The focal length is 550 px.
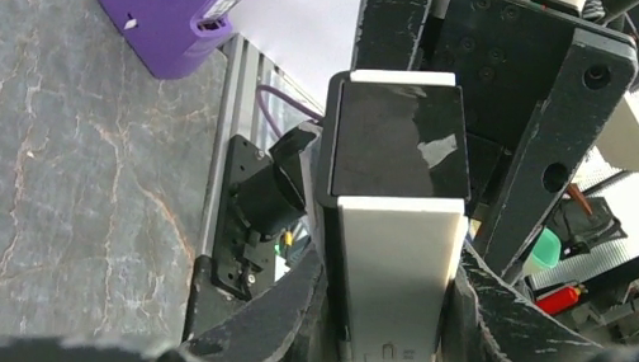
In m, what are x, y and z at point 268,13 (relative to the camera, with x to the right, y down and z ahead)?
(-0.068, -0.231, 0.762)

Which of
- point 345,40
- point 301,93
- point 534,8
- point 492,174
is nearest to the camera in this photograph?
point 534,8

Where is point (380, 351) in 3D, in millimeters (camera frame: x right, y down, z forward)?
(14, 39, 124)

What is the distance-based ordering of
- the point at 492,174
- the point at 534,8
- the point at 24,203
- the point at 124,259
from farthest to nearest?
1. the point at 124,259
2. the point at 24,203
3. the point at 492,174
4. the point at 534,8

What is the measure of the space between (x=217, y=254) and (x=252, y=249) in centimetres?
4.6

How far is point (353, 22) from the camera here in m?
0.767

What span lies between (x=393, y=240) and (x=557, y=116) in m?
0.097

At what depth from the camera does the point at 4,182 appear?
15.91 inches

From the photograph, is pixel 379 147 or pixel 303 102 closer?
pixel 379 147

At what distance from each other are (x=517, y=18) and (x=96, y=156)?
0.397m

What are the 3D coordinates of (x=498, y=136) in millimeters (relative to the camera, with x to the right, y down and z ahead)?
(63, -16, 185)

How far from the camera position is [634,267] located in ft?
12.448

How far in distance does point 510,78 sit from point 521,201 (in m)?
0.042

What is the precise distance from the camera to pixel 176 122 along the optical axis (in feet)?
1.902

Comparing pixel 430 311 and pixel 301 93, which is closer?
pixel 430 311

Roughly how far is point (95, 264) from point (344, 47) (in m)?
0.495

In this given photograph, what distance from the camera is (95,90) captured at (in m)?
0.514

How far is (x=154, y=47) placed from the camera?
579mm

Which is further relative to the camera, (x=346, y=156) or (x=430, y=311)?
(x=430, y=311)

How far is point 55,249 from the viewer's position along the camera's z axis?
1.334 feet

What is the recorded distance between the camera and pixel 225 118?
65.0 centimetres

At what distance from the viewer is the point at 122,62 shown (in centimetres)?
56.1
